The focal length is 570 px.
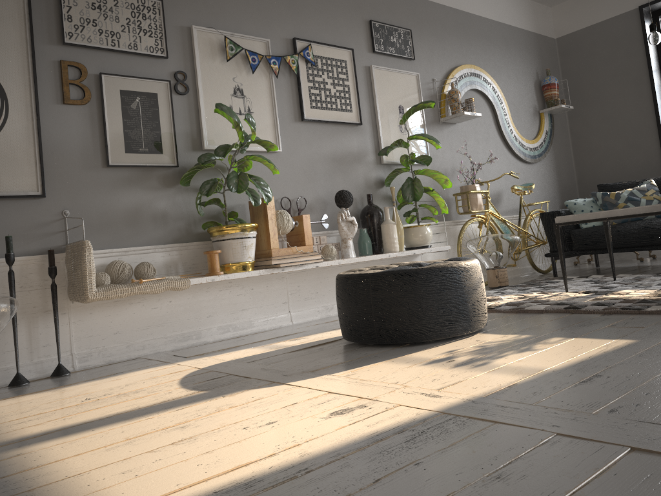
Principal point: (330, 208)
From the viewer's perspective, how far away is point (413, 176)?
447cm

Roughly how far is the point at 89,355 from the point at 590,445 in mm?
2530

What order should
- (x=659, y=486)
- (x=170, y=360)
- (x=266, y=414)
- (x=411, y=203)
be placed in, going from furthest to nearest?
1. (x=411, y=203)
2. (x=170, y=360)
3. (x=266, y=414)
4. (x=659, y=486)

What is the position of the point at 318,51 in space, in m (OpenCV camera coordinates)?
(-0.09, -1.16, 4.24)

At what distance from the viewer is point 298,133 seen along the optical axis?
4.04 m

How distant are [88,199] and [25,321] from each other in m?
0.69

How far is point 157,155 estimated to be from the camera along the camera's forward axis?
10.9 feet

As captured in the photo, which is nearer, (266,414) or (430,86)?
(266,414)

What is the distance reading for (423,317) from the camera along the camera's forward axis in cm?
249

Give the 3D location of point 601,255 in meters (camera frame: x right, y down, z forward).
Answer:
(3.02, 0.52, 6.37)

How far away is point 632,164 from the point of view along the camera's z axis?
20.0 ft

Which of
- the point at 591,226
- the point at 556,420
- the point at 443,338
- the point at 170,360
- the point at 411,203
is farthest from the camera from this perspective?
the point at 591,226

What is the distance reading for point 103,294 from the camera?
2.75 meters

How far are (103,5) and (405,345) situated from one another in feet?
8.15

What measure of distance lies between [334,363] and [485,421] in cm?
99

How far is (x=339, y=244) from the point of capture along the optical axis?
13.1 feet

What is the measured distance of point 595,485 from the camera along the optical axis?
1.00 metres

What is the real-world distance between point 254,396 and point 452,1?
4.64m

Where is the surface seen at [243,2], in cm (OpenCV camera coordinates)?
(-59, -140, 389)

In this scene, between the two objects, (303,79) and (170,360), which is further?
(303,79)

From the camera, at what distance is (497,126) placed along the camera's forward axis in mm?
5683

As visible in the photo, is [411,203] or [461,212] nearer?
[411,203]

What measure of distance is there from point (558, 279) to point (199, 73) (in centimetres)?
316
